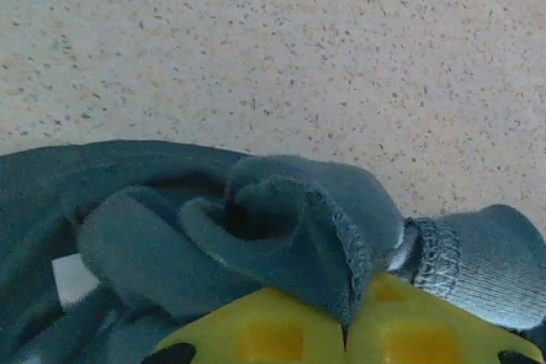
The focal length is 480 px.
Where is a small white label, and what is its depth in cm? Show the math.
Location: (74, 281)
Endpoints: (57, 259), (83, 298)
Size in the image = sqrt((83 - 57)^2 + (298 - 259)^2) = 47 px
Actual size: about 2.0 cm
Depth = focal length * actual size / size in the image = 480 * 2.0 / 47 = 20.4 cm
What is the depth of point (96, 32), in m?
0.248
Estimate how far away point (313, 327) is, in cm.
6.9
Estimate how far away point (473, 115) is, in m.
0.349
